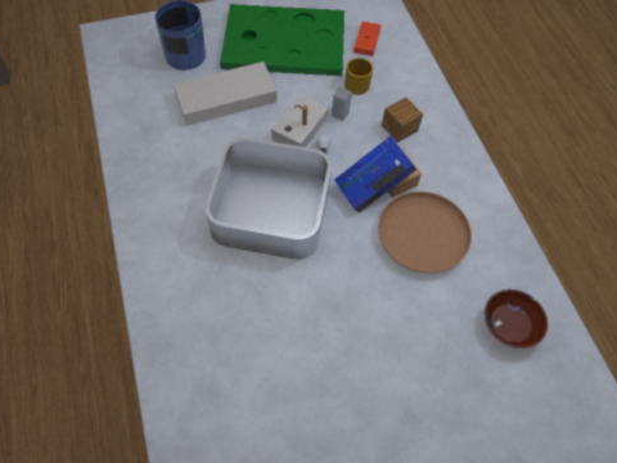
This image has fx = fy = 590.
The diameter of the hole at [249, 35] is 2.9 cm.
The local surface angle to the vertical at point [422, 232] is 90 degrees.
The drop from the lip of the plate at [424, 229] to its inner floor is 1.5 cm.
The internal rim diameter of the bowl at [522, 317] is 7.9 cm.
